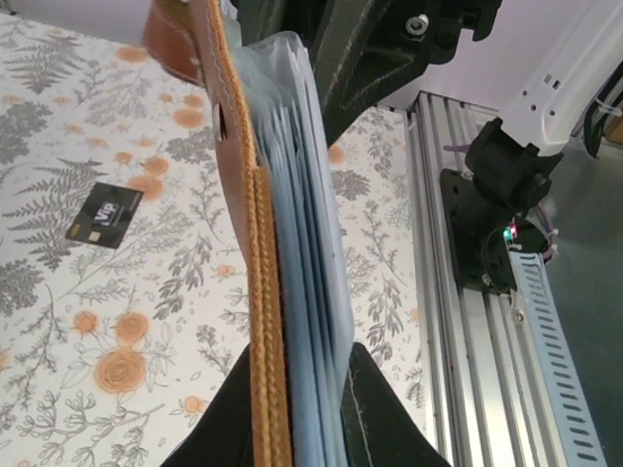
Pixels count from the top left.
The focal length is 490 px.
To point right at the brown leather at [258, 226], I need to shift 0.007m left and 0.042m up.
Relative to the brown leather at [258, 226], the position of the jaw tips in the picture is lower.
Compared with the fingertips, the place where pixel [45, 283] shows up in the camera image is higher.
